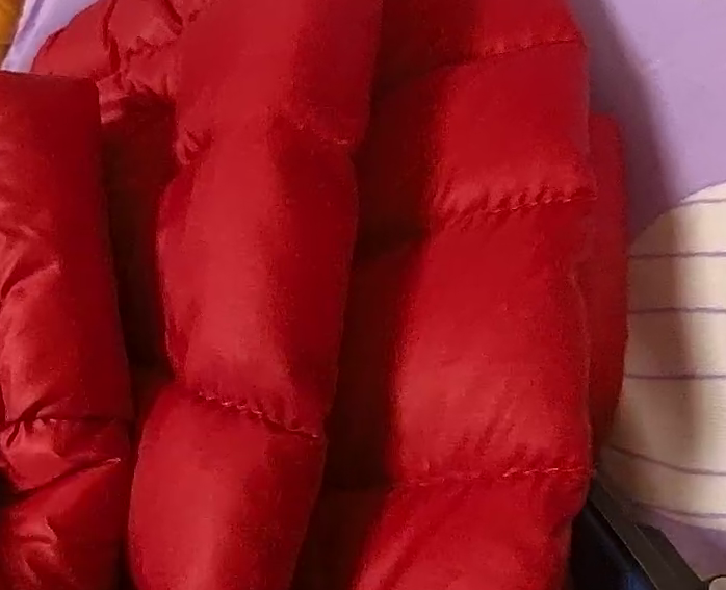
Q1. Give me the direct distance from the spot at (523, 46) to the spot at (7, 284). Answer in inches. Answer in a sentence.
A1. I get 3.6 in.

Q2. Give me the direct distance from the spot at (487, 440) to the spot at (29, 11). Answer in inches. Answer in a sentence.
A2. I get 18.0 in.

Q3. Give me the direct distance from the spot at (58, 262) to the spot at (409, 226). Answer in inches. Answer in a sentence.
A3. I get 2.1 in.

Q4. What distance is the spot at (29, 11) from the camera at (inches)? Tell me briefly.
A4. Somewhere near 15.5 in.

